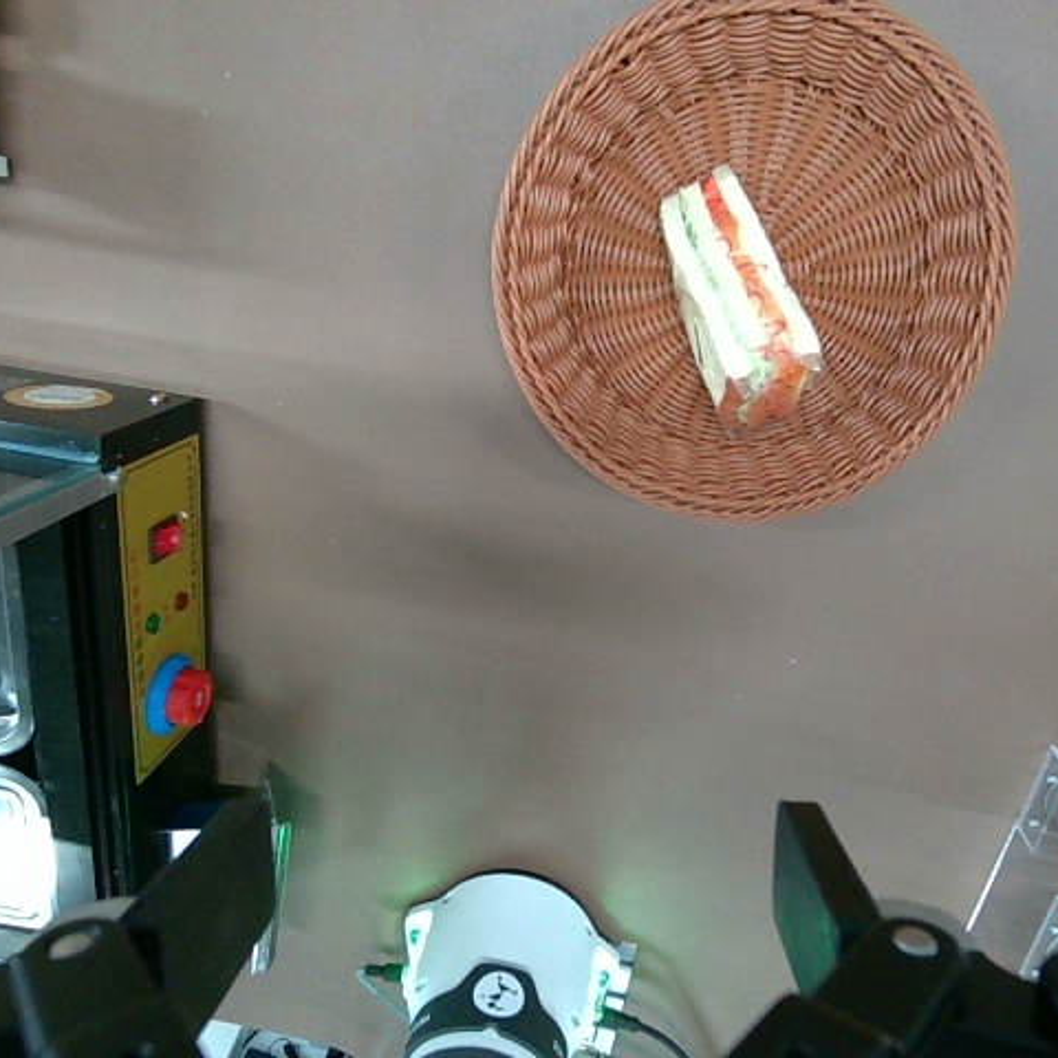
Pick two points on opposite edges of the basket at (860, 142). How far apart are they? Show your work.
True span ≈ 29.1 cm
Edge pixels: (494, 260), (1012, 260)
Span in pixels = 1012 − 494 = 518 px
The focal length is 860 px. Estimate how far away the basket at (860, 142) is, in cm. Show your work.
Distance = focal length × true span ÷ span in pixels = 860 × 29.1 ÷ 518 = 48.3 cm
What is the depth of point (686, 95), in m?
0.498
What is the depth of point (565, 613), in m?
0.639
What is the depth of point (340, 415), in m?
0.599
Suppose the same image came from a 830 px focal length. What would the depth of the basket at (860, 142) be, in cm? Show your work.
Distance = focal length × true span ÷ span in pixels = 830 × 29.1 ÷ 518 = 46.6 cm
